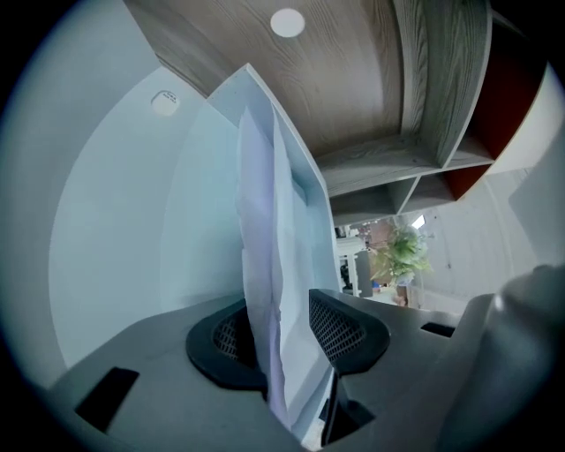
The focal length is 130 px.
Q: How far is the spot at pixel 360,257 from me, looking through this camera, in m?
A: Its depth is about 2.191 m.
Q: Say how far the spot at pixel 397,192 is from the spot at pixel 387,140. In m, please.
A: 0.189 m or so.
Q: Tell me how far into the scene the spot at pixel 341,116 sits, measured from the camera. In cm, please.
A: 22.8 cm or so.
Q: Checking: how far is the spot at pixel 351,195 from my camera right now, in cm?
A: 52.0 cm or so.
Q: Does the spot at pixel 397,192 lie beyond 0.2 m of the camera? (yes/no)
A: yes
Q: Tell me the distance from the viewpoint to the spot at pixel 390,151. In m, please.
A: Depth: 0.244 m.
